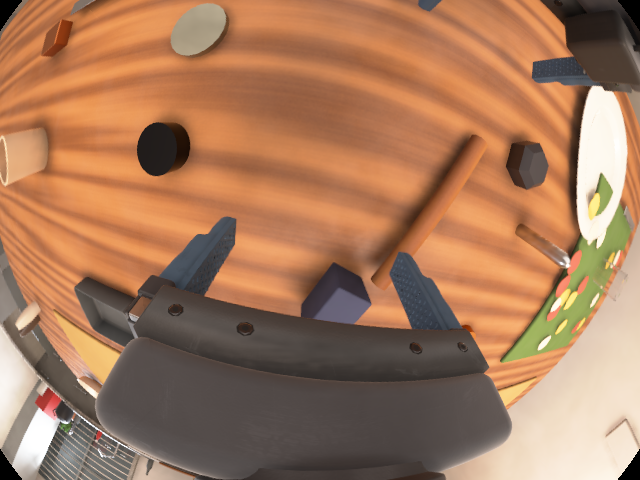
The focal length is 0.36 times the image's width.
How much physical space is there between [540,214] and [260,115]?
329 mm

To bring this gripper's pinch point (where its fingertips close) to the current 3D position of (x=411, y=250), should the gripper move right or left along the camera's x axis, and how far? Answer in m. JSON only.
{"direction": "right", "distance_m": 0.077}

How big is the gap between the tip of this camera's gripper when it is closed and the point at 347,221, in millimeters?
56

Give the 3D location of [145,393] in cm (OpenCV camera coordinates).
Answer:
(-3.6, 3.1, 3.0)

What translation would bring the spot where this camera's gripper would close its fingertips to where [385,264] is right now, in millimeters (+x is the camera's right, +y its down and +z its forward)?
(58, 16, 38)

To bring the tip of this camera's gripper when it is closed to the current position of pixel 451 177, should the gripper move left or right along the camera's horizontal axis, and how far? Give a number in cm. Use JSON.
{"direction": "right", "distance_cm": 10.9}

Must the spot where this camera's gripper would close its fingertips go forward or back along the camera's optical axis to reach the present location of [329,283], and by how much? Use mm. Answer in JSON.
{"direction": "forward", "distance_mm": 41}

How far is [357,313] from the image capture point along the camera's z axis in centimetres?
18.4

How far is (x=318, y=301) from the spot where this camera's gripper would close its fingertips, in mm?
63

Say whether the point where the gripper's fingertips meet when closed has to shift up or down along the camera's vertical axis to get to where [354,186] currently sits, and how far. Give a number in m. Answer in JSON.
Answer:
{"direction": "up", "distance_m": 0.049}

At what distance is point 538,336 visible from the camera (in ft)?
0.94

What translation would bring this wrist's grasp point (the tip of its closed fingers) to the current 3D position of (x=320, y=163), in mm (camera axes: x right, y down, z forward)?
(2, -66, 24)

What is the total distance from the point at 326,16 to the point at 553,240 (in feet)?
1.26

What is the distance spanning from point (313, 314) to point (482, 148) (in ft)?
0.67

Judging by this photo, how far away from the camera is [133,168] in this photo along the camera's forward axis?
17.1 cm

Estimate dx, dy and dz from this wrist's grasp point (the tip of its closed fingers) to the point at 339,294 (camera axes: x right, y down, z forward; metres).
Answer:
(0.017, 0.037, 0.023)

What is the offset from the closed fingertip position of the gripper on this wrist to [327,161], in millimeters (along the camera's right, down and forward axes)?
(8, -68, 23)

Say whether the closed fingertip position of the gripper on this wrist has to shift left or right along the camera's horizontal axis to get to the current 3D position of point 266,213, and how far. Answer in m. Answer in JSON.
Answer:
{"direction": "left", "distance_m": 0.045}

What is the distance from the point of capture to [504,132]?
15.7 cm

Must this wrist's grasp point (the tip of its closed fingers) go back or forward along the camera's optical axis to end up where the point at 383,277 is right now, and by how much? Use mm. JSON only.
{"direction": "forward", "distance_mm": 37}
